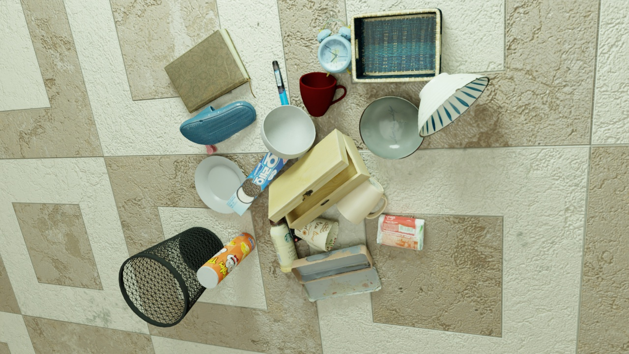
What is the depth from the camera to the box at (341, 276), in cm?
121.9
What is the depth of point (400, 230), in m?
1.114
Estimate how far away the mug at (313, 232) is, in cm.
121.3
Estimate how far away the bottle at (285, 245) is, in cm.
125.5
